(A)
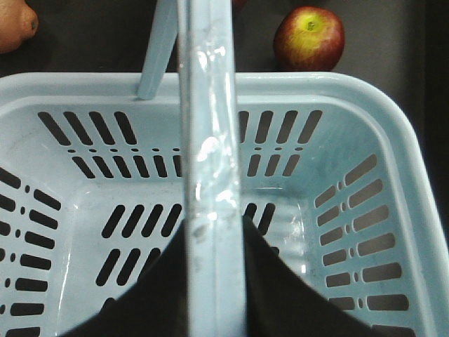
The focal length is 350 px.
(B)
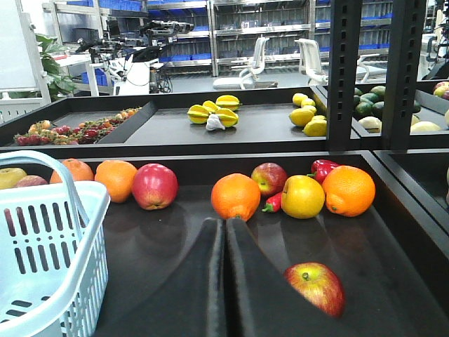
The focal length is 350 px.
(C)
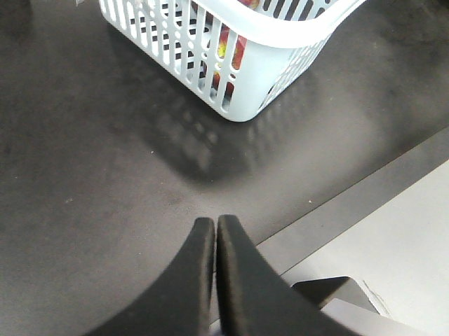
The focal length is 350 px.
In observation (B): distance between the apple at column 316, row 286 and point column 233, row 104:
45.4 in.
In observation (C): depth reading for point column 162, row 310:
2.5 in.
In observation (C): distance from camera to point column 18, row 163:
12.1 in.
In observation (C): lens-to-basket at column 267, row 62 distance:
10.5 in.
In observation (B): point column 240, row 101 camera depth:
63.4 in.
